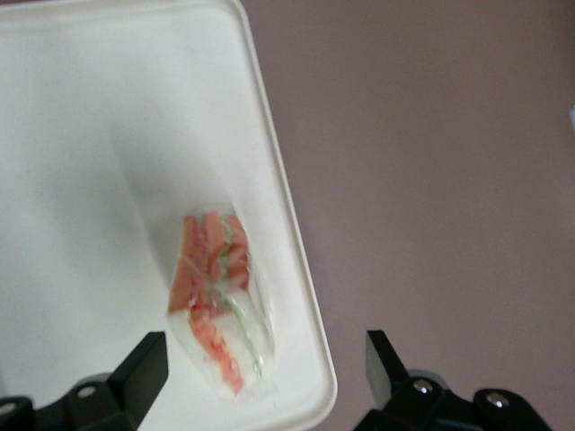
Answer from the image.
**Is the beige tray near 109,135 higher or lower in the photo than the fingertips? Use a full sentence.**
The beige tray near 109,135 is higher in the photo.

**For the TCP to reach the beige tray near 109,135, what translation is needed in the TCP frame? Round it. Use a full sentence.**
For the tool tip to get to the beige tray near 109,135, move it 14 centimetres left, 10 centimetres up and 14 centimetres forward.

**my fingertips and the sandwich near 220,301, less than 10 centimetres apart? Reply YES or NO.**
YES

